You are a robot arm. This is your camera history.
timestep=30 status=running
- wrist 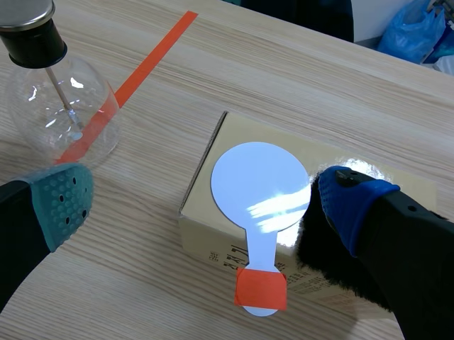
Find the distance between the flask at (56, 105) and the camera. 230 mm
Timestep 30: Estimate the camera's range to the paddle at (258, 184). 191 mm
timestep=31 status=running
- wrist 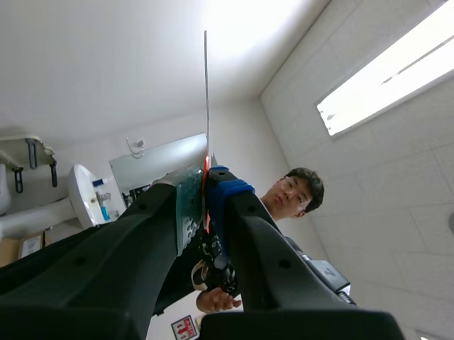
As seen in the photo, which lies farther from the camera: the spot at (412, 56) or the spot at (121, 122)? the spot at (121, 122)
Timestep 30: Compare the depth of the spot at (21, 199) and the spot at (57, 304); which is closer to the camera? the spot at (21, 199)
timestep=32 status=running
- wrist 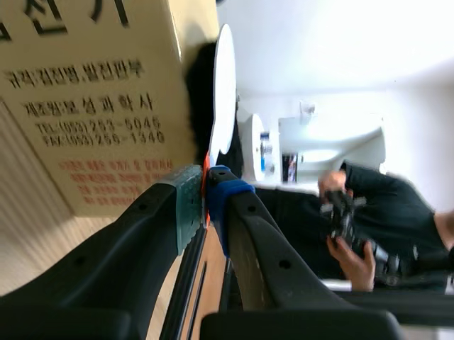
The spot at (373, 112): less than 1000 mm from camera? no
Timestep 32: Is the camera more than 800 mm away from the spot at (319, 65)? yes
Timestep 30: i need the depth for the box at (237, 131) 214 mm
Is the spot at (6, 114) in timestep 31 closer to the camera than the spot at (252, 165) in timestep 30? no
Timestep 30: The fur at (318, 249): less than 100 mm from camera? no
